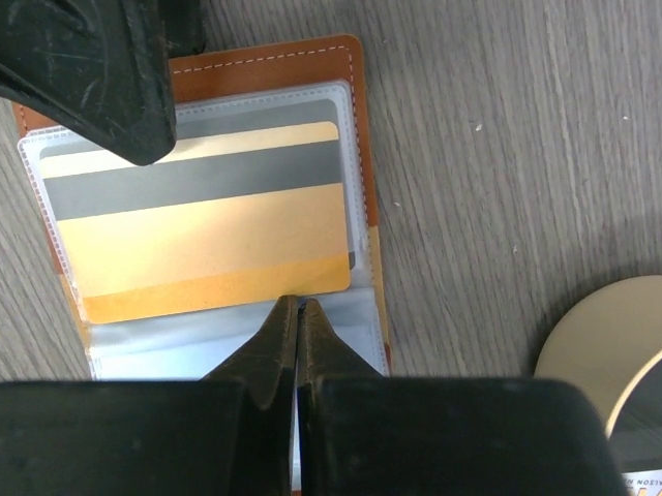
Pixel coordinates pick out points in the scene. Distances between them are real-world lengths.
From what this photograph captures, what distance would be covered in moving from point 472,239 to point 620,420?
0.08 metres

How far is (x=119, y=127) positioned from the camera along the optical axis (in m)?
0.09

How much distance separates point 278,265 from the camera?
138 millimetres

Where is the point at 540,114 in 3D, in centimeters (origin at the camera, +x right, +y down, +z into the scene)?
(6.7, -4.3, 14.8)

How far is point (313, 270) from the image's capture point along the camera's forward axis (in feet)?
0.46

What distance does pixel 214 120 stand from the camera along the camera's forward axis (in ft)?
0.41

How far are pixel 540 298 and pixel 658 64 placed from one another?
8.4 centimetres

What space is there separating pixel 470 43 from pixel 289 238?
0.267ft

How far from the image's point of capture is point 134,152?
10.0 centimetres

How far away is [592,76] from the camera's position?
14.7cm

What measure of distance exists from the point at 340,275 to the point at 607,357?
0.08 m

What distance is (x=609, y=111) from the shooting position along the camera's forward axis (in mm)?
150

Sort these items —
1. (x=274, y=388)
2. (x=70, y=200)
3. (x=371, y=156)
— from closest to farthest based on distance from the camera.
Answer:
(x=274, y=388)
(x=70, y=200)
(x=371, y=156)

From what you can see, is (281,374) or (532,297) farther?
(532,297)

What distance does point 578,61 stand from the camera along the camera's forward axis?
0.476 ft

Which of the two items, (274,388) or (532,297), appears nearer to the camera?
(274,388)

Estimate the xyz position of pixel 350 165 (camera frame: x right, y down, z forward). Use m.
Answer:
(0.005, -0.024, 0.133)

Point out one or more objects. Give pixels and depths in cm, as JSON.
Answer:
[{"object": "tan oval tray", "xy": [637, 332], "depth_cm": 13.3}, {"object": "gold card", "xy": [203, 227], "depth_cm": 13.1}]
